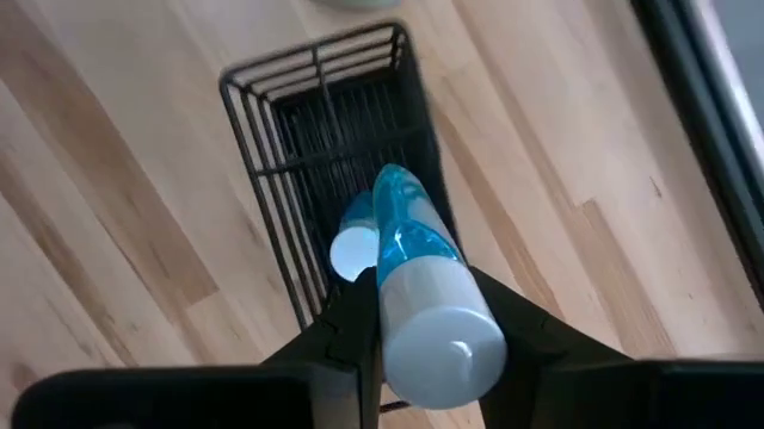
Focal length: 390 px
**From this vantage point, how far off is the blue bottle seen at (349,249)?**
I'd estimate 14.6 centimetres.

**Estimate how far the blue bottle seen at (349,249) sits to the left or right of the gripper tips.**
About 2.6 centimetres to the left.

